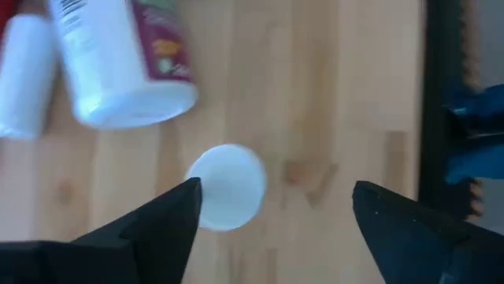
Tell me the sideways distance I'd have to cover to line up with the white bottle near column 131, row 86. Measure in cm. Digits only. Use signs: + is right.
-6.9
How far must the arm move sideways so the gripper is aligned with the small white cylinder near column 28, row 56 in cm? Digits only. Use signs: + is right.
-15.7
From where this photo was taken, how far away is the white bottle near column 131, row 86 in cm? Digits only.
12.3
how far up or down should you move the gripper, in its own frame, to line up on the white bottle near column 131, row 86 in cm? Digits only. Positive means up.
4.0
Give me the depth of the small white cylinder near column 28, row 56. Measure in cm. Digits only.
16.4
